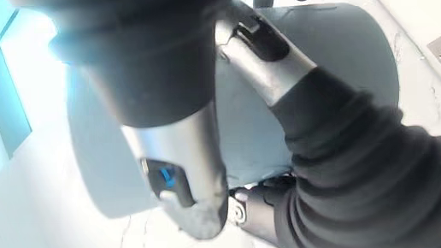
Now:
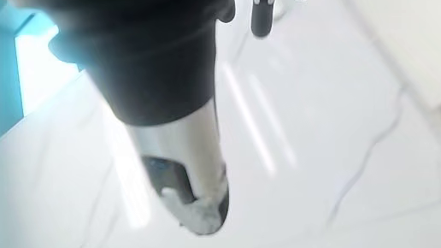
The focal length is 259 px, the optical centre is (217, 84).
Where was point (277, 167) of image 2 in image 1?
hidden
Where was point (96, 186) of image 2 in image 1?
hidden
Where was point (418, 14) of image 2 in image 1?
out of view
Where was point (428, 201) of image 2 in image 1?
[427, 123]
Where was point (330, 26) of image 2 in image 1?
out of view
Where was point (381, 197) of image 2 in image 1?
hidden
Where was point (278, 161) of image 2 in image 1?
hidden
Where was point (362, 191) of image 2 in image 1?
hidden
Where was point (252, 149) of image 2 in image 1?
hidden
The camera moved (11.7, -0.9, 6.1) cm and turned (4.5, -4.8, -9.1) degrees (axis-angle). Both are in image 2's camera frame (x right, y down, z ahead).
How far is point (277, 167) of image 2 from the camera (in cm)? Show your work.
In image 1: hidden, so can't triangulate
Estimated depth ~ 69.0 cm
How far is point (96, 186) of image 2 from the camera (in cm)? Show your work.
In image 1: hidden, so can't triangulate
Estimated depth ~ 96.4 cm
